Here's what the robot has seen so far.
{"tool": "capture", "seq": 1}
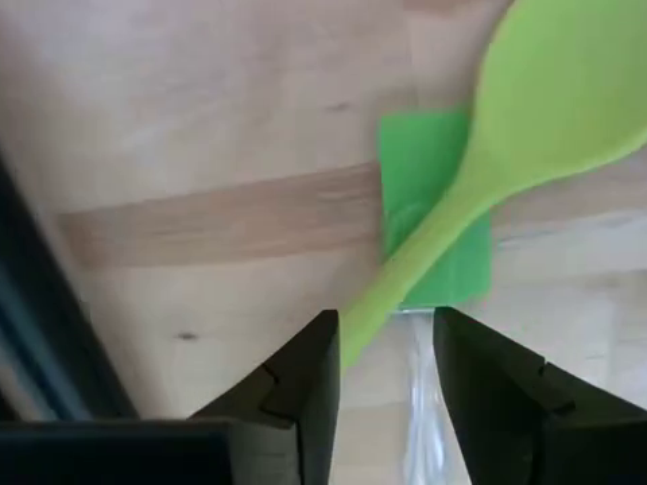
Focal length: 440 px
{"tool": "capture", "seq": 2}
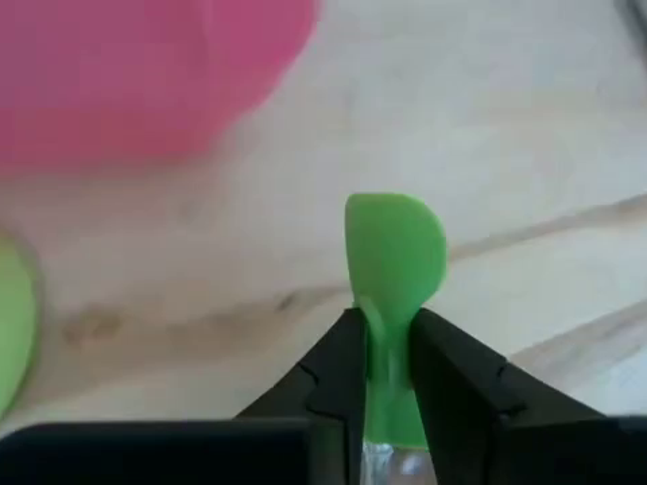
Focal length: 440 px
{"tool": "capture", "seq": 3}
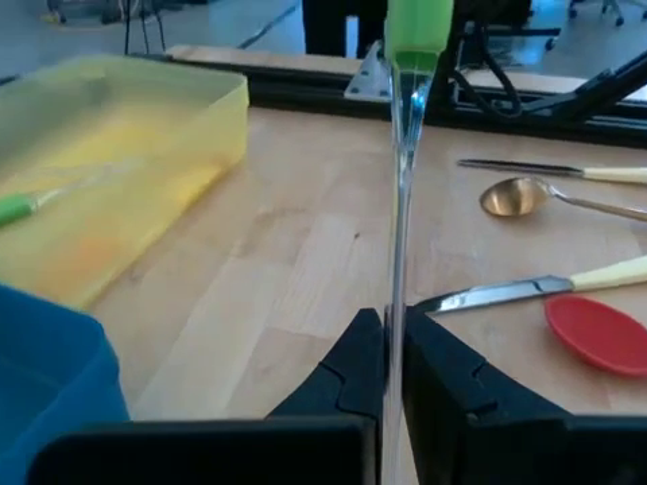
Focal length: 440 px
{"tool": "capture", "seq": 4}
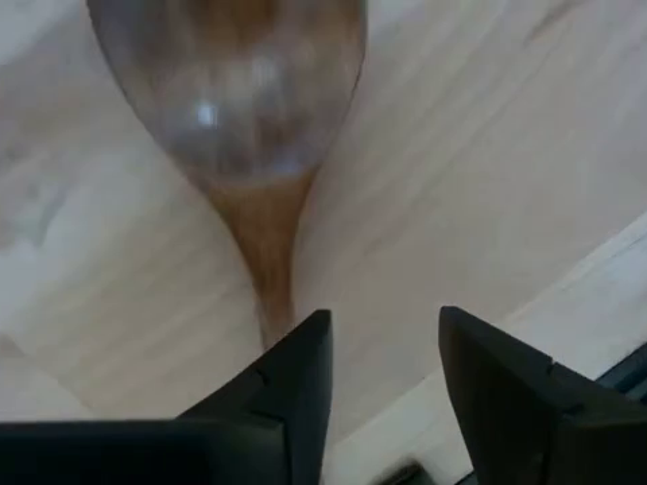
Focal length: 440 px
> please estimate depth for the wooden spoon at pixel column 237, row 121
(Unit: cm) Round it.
10 centimeters.
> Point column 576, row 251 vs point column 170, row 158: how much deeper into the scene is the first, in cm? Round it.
2 centimeters.
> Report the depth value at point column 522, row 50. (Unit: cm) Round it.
11 centimeters.
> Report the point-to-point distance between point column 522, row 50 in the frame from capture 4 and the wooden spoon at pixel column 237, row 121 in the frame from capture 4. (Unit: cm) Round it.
8 centimeters.
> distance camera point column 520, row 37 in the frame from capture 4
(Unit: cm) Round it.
11 centimeters.
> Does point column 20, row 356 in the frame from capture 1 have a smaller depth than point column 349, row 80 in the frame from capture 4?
No.
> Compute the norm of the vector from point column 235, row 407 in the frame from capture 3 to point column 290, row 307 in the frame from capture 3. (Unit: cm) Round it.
7 centimeters.
